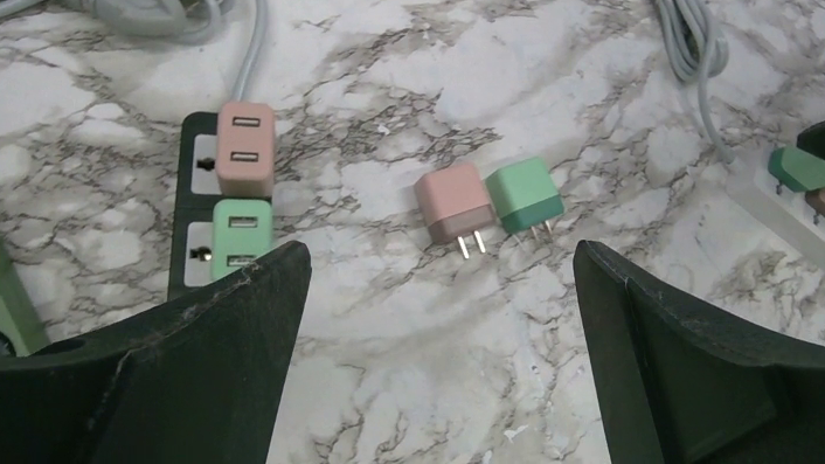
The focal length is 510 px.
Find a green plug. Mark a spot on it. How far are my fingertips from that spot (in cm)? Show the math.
Where the fingertips would meet: at (444, 253), depth ≈ 14.9 cm
Green plug: at (243, 236), depth ≈ 23.2 cm
Ahead = object depth − fingertip depth = 23.2 − 14.9 = 8.3 cm
Right of the fingertips ≈ -9.6 cm
Down from the fingertips ≈ 0.3 cm
Total distance = √(ahead² + right² + down²) = √(8.3² + (-9.6)² + 0.3²) = 12.7 cm
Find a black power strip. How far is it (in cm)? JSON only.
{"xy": [194, 189], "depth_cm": 27.1}
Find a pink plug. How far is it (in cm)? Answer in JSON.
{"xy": [247, 149], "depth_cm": 24.3}
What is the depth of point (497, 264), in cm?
36.2
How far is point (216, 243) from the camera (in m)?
0.227
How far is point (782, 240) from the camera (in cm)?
48.1
